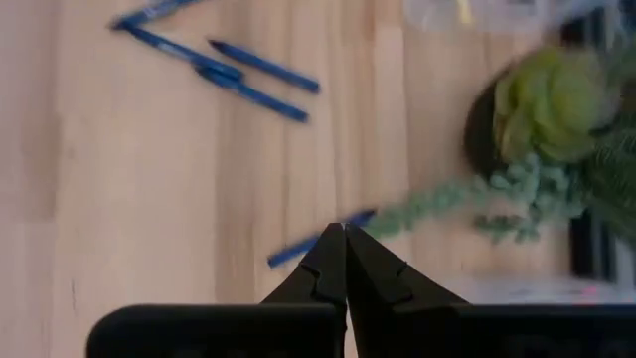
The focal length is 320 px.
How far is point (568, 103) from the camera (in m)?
0.17
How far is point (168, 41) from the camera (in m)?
0.23
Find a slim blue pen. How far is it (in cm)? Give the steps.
Location: (226, 83)
Edges: (195, 68), (306, 119)
Size in pixels = sqrt((306 - 195)^2 + (119 - 68)^2) = 122 px
Physical size ≈ 8.8 cm
Depth = focal length * physical size / size in pixels = 320 * 8.8 / 122 = 23.1 cm
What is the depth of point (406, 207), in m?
0.24
